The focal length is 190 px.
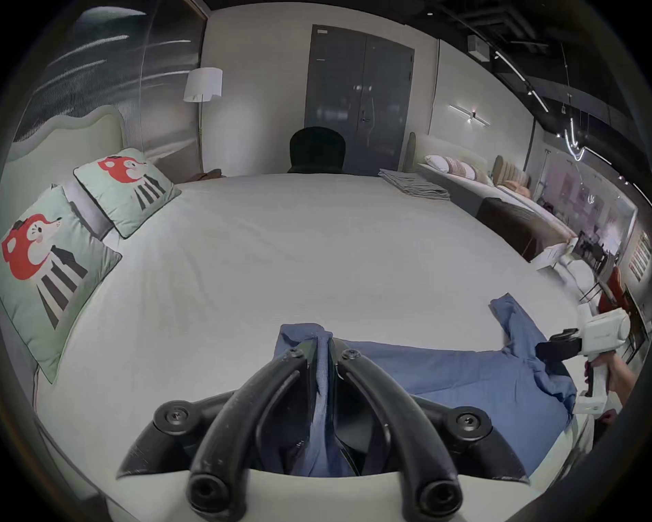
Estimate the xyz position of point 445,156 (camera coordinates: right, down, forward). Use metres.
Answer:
(1.787, -1.561, 2.291)

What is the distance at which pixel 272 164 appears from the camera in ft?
7.28

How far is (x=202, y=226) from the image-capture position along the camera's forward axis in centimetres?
49.5

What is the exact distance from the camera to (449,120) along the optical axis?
2144 mm

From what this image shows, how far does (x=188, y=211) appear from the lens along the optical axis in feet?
1.89

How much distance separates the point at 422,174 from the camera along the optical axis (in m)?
2.28

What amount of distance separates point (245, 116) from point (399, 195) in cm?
213.6

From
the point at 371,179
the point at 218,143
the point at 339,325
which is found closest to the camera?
the point at 339,325

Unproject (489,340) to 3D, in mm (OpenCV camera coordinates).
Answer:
(302, 148, 256)

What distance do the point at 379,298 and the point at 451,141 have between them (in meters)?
3.50

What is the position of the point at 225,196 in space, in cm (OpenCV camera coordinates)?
(-40.6, -26.1, 69.3)

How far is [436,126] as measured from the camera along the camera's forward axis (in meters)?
2.21

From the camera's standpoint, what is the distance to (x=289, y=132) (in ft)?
6.71

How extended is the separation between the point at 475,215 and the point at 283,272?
196.7cm

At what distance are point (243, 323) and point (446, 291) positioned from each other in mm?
388

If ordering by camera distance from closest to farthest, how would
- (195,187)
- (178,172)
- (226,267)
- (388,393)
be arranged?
(388,393) < (226,267) < (195,187) < (178,172)

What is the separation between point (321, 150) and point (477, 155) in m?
3.03

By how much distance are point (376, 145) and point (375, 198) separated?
2166mm

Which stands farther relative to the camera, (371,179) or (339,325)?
(371,179)

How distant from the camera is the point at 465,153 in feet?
7.72

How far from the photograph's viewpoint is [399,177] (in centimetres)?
100.9

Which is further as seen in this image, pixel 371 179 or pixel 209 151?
pixel 209 151

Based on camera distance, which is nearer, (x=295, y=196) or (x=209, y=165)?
(x=295, y=196)
